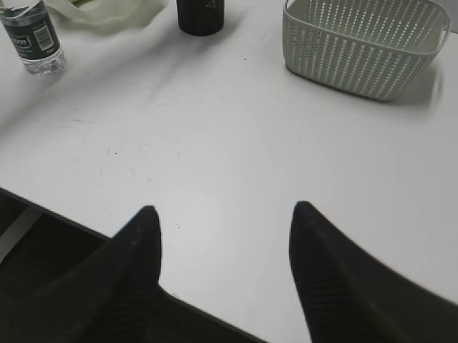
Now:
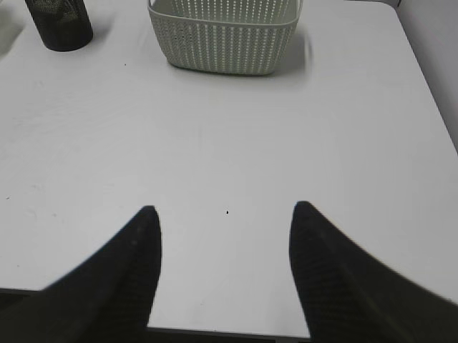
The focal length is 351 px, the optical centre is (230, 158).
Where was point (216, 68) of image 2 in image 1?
[332, 83]
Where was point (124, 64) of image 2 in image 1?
[244, 59]
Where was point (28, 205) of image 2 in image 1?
[131, 164]
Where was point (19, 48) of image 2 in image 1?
[157, 24]
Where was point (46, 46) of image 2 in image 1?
[180, 28]
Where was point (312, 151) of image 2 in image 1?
[415, 194]
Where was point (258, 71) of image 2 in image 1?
[377, 95]
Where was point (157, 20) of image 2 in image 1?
[288, 23]
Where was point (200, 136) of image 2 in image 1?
[298, 145]
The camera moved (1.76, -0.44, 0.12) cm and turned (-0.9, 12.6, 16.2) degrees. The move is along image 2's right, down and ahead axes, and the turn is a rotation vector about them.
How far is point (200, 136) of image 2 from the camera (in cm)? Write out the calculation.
Match in image 1: (298, 145)
Lens distortion: small
Corrected for the turn = (298, 145) rotated by (0.9, -12.6, -16.2) degrees = (214, 132)
Parallax in x = 214 - 200 = 14 px
Pixels from centre = 214 - 230 = -16 px
Depth = (focal length * move right - pixels from centre * move ahead) / parallax = (351 * 1.76 - (-16) * 0.12) / 14 = (617.76 - (-1.92)) / 14 = 619.68 / 14 = 44.3 cm
